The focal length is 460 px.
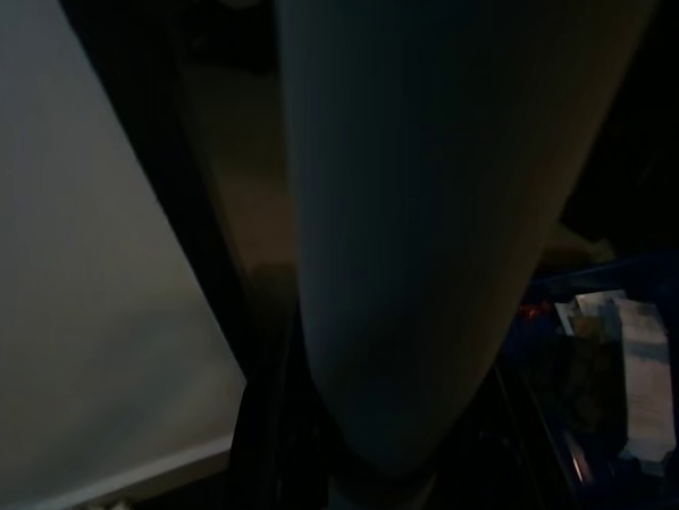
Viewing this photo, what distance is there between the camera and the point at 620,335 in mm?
640

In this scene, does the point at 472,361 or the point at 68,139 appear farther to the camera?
the point at 68,139

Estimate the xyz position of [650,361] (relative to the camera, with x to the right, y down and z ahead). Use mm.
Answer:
(425, 146, 617)

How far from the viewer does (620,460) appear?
608 millimetres

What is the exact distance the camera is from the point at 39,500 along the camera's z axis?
621 millimetres

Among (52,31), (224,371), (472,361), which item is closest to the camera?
(472,361)

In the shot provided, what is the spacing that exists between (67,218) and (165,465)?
1.581 feet

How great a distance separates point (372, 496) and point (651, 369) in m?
0.69

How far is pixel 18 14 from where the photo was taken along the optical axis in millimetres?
223

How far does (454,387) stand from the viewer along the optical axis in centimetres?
6.4

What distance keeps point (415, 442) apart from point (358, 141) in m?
0.05

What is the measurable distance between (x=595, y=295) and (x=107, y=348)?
0.66m

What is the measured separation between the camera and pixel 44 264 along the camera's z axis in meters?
0.34

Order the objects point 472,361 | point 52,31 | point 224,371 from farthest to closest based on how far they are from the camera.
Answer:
point 224,371
point 52,31
point 472,361

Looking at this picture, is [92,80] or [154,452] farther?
[154,452]

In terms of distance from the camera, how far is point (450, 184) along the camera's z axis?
4.7 cm

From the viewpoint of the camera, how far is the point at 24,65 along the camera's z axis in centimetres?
24.1

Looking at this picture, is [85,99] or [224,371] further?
[224,371]

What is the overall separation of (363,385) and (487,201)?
0.099 feet

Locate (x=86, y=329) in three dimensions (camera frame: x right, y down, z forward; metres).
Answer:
(-0.221, 0.066, 0.409)

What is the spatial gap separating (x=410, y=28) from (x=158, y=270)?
0.38 metres

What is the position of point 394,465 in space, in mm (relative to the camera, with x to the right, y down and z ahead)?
(9, 33, 73)

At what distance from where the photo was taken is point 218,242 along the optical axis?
1.208 feet
